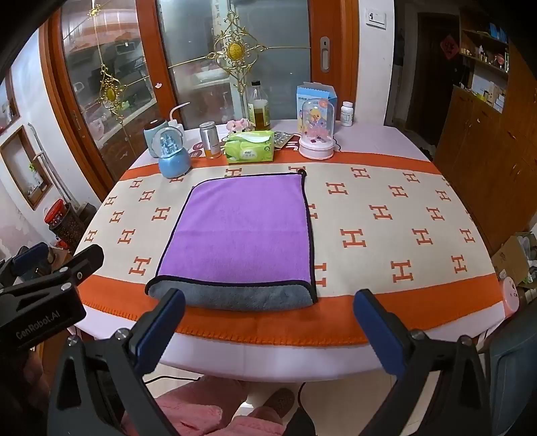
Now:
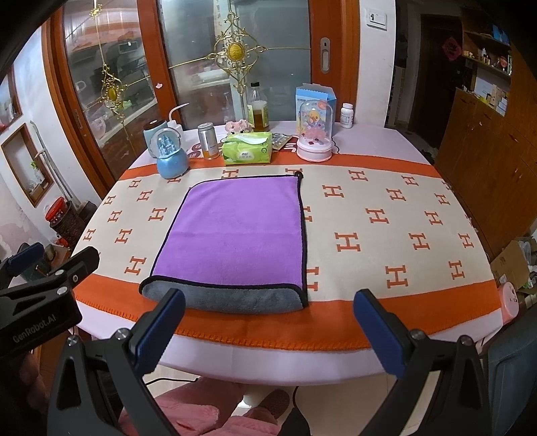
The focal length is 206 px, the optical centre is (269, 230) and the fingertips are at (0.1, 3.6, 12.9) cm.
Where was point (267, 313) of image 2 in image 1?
[278, 309]
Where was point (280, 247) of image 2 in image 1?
[287, 244]
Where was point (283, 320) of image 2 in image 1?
[293, 316]
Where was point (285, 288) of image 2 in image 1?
[294, 285]
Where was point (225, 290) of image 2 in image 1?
[233, 288]
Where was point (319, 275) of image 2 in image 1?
[326, 271]
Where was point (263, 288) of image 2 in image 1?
[273, 285]
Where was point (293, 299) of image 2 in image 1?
[303, 295]
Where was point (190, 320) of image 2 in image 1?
[198, 319]
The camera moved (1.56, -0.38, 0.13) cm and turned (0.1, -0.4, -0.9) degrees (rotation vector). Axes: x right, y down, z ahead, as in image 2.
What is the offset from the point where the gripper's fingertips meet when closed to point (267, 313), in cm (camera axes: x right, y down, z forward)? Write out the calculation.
Same point in image 1: (278, 309)
Lens distortion: small
Without the rotation = (278, 309) rotated by (-0.1, 0.4, 0.9) degrees = (278, 310)
Parallax in x = 278 - 267 = 11 px
Pixels from centre = 278 - 269 = 9 px
Depth = (focal length * move right - pixels from centre * move ahead) / parallax = (206 * 1.56 - 9 * 0.13) / 11 = (321.36 - 1.17) / 11 = 320.19 / 11 = 29.1 cm
Right of the camera: about -0.2 cm
Down from the camera: about 12.3 cm
Offset = (right, down, depth) - fingertips = (-0.2, 12.3, 29.1) - (0.1, 3.6, 12.9) = (-0.3, 8.7, 16.2) cm
Between the fingers? no
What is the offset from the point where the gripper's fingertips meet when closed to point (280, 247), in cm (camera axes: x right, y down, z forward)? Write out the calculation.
Same point in image 1: (287, 244)
Lens distortion: small
Without the rotation = (287, 244) rotated by (-0.1, 0.4, 0.9) degrees = (288, 245)
Parallax in x = 288 - 280 = 8 px, too small to triangulate
Depth by eye: about 37.9 cm
Right of the camera = (x - centre x) * depth / focal length = (280 - 269) * 37.9 / 206 = 2.0 cm
Down from the camera = (y - centre y) * depth / focal length = (247 - 230) * 37.9 / 206 = 3.1 cm
Offset = (right, down, depth) - fingertips = (2.0, 3.1, 37.9) - (0.1, 3.6, 12.9) = (1.9, -0.5, 25.0) cm
Between the fingers? no
